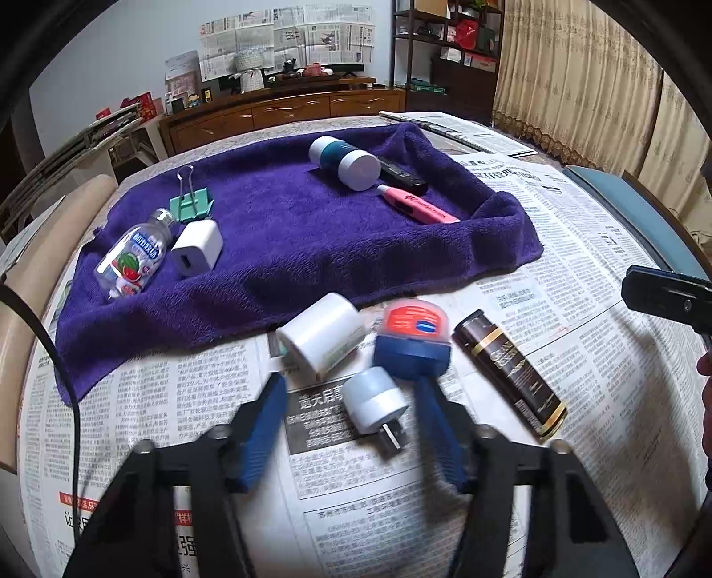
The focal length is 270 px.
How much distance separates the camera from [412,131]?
0.267m

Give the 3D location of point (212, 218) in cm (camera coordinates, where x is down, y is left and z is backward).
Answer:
(-8.1, 12.4, -21.1)

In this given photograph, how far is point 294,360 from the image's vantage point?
13.4 centimetres

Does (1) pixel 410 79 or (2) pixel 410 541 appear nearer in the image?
(2) pixel 410 541

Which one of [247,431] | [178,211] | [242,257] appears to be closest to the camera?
[247,431]

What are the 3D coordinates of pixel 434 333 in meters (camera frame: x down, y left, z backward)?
(0.011, -0.038, -0.121)

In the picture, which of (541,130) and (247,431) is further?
(541,130)

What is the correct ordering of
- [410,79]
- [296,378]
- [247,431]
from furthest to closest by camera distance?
[410,79] > [296,378] > [247,431]

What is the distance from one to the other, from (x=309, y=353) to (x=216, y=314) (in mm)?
57

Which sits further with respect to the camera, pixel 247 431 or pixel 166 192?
pixel 166 192

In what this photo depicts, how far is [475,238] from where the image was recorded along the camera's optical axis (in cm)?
14.8

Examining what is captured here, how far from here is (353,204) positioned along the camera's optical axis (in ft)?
0.702

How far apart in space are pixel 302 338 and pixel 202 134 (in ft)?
6.857

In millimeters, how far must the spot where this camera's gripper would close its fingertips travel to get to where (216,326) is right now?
75

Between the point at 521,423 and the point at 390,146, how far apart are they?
293 millimetres

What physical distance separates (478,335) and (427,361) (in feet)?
0.124

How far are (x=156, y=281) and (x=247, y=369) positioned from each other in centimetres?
11.1

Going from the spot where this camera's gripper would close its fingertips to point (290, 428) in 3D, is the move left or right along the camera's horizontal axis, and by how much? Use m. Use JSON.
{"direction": "left", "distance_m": 0.027}

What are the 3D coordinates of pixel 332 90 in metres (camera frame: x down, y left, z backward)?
(-1.616, 0.140, -1.537)

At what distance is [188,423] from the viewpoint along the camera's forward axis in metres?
0.111

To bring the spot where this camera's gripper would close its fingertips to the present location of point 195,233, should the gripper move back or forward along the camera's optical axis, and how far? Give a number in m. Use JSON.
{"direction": "forward", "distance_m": 0.025}

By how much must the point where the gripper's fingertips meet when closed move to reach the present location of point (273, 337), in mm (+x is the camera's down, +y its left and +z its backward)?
(-20, 42, -12)

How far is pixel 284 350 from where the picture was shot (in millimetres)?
138

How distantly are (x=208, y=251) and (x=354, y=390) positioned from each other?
5.06 inches

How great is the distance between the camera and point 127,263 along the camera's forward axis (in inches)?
5.59

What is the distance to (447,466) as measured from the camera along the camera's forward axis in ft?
0.238

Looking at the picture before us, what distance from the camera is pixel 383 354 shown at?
0.120 metres
